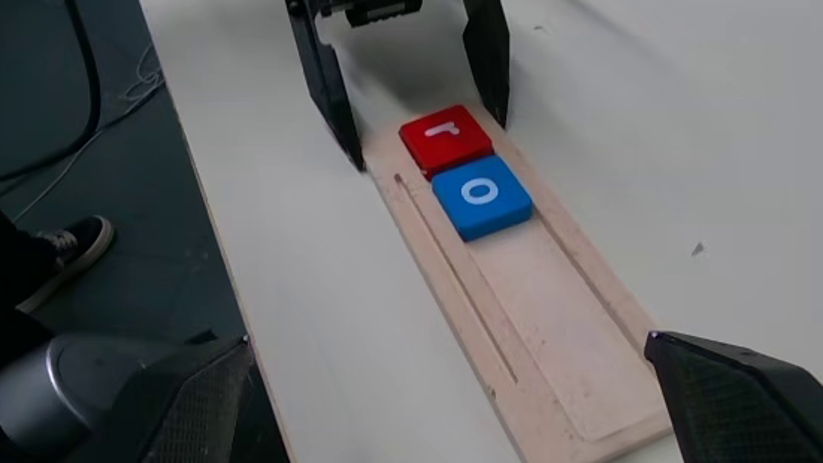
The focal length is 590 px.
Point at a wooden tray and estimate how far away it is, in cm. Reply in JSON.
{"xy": [550, 329], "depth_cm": 20.1}
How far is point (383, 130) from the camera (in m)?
0.271
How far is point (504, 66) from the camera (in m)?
0.259
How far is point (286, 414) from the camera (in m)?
0.206
